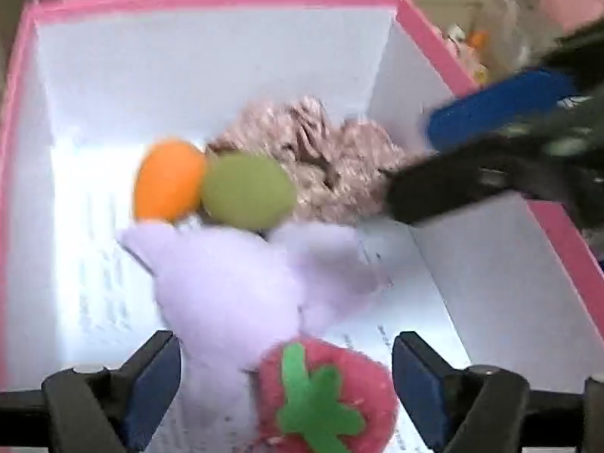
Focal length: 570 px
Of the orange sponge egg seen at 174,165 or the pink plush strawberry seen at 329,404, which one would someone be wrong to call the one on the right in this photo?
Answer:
The orange sponge egg
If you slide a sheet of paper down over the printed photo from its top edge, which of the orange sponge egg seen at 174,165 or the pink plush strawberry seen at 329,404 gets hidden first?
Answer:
The orange sponge egg
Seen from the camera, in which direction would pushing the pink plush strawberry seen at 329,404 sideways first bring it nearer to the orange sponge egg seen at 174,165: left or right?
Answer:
Left
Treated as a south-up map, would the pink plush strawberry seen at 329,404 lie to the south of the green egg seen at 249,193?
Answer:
No
